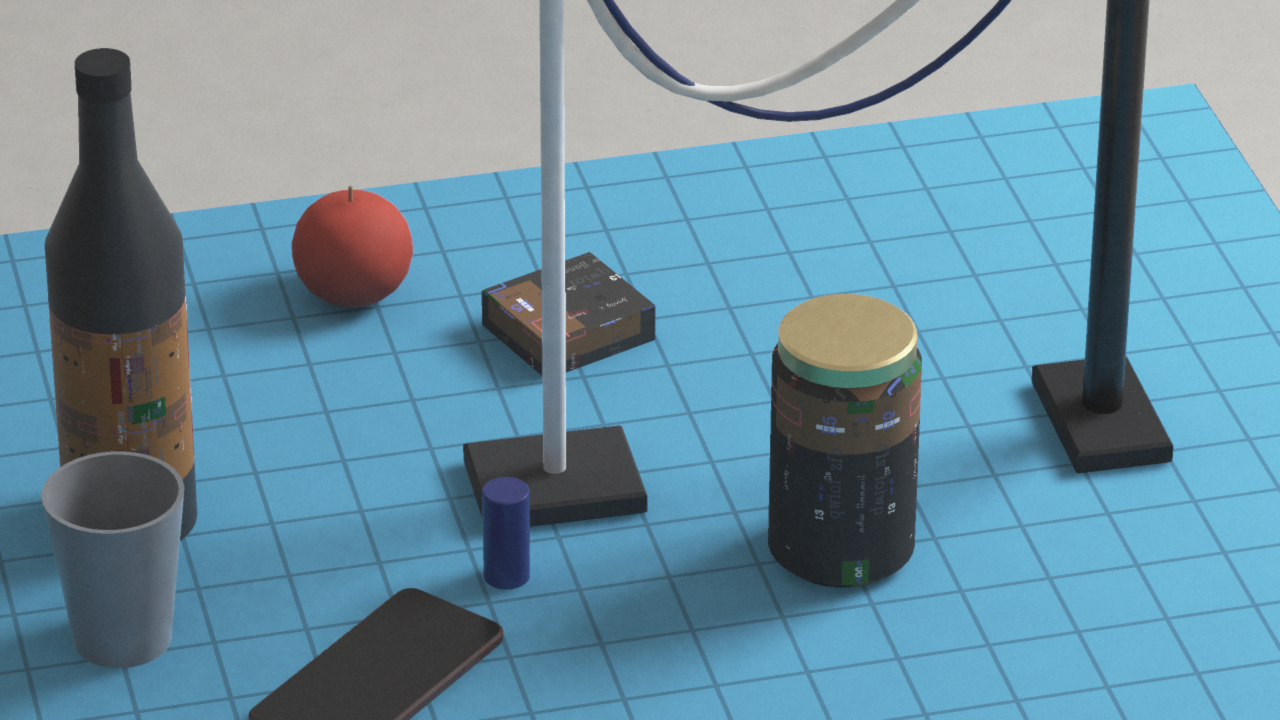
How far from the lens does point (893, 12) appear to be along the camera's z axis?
112.03 inches

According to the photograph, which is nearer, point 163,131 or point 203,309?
point 203,309

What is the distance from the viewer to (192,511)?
2.94 meters

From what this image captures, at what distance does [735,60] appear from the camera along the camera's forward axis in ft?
17.20

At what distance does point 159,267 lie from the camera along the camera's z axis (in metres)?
2.83

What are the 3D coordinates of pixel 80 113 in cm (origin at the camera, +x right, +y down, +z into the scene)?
(-30.3, -13.3, 279.7)

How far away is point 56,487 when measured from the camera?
9.242 feet

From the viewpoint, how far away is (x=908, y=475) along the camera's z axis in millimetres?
2874

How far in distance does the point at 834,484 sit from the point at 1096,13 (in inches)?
99.79

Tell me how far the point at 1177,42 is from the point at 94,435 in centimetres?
257.1

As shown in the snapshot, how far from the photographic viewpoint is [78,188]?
110.93 inches

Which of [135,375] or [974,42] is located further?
[974,42]

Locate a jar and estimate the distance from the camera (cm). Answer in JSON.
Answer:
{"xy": [844, 440], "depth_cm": 283.7}

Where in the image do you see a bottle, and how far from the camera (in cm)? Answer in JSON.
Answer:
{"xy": [118, 293], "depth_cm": 282.5}

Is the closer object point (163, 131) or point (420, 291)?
point (420, 291)

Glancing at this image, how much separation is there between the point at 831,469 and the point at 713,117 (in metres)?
2.32

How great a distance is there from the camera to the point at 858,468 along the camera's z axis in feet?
9.34

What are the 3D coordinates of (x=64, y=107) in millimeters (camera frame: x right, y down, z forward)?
(-575, -252, 5162)

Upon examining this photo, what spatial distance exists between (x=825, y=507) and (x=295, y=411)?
14.11 inches
